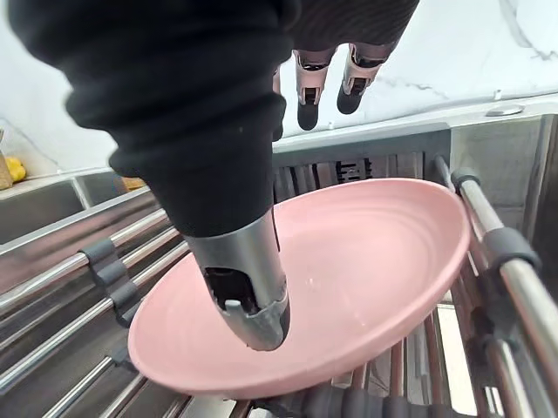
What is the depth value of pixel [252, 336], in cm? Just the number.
7.0
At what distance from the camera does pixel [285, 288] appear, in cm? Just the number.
7.0
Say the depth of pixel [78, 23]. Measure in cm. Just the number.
3.8
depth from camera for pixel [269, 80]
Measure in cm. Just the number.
5.2
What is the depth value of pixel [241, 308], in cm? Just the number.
6.5
